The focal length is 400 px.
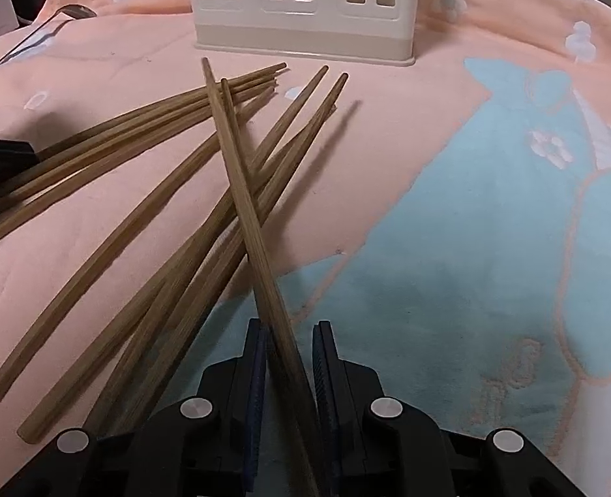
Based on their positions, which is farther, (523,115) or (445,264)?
(523,115)

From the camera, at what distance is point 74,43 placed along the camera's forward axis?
35.2 centimetres

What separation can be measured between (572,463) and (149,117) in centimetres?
28.4

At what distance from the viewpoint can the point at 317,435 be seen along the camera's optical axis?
0.373 ft

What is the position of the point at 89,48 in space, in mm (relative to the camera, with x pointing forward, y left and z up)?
(338, 224, 209)

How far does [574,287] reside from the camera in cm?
15.0

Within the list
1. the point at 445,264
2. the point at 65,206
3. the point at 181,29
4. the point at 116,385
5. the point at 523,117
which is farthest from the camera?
the point at 181,29

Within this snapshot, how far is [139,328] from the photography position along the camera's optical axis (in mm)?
138

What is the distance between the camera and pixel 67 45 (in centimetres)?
35.0

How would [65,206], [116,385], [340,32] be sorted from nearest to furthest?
[116,385] < [65,206] < [340,32]

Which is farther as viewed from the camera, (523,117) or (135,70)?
(135,70)

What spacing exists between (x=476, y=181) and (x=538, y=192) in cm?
3.8

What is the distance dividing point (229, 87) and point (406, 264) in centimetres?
16.9

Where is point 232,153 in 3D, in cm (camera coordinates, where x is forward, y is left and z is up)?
(19.5, 3.6, 4.7)

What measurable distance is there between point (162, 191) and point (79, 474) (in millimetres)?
153

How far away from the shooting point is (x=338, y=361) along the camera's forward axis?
9.8 cm

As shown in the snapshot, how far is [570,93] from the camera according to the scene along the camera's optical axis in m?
0.273

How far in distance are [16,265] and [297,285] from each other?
0.139m

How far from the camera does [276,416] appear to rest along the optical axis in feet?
0.401

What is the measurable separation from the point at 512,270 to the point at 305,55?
22.8cm

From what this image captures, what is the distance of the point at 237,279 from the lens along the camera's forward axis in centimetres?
15.8

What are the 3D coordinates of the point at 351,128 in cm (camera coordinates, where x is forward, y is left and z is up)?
(22.6, -2.7, 6.9)

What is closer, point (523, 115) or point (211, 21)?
point (523, 115)
